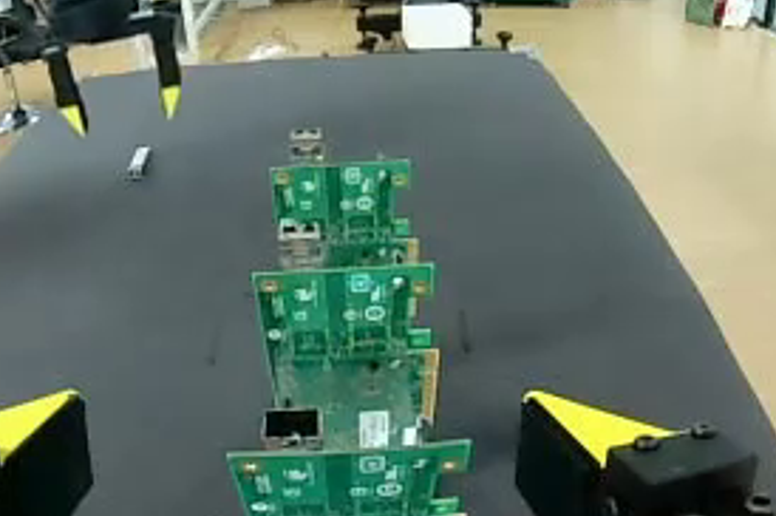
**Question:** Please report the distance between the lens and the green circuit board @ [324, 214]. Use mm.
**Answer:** Roughly 285 mm.

